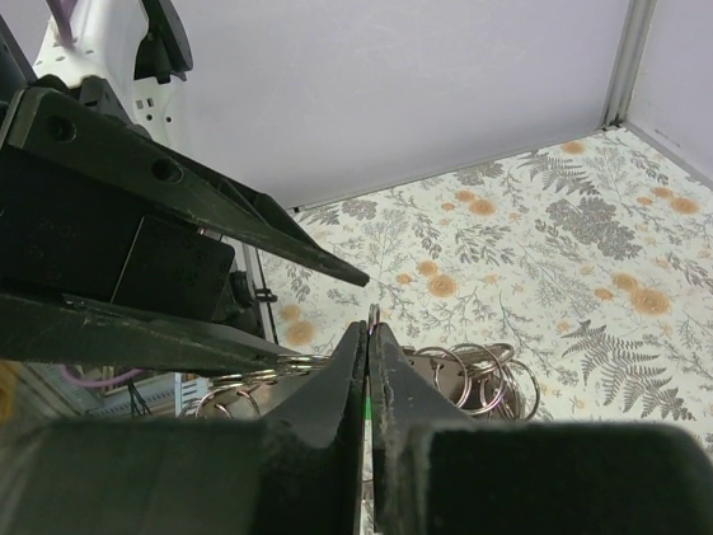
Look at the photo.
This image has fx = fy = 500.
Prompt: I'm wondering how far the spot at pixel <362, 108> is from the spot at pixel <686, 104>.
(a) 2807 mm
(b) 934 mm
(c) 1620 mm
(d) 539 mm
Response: d

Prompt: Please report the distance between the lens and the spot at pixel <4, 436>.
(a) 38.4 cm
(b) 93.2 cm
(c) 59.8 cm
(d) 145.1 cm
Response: c

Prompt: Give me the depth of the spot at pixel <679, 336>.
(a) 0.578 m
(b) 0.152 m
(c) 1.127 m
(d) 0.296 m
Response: a

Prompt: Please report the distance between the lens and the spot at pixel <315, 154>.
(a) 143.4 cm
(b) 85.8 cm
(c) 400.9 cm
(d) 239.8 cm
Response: b

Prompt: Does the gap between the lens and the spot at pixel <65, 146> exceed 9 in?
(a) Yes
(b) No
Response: b

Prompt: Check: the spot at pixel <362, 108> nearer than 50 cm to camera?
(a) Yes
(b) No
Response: b

